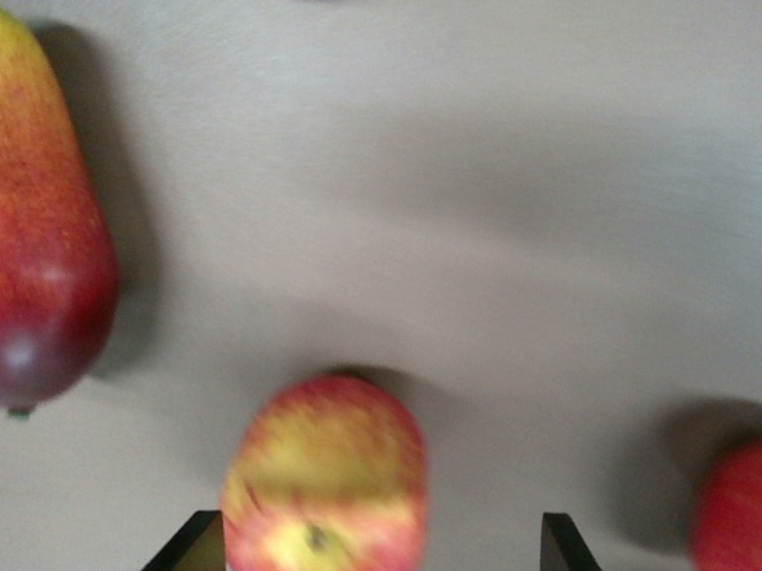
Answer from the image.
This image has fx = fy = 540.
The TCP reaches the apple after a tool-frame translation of 0.6 in to the left, 0.4 in up and 0.2 in back.
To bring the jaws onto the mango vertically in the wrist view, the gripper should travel 3.6 in up.
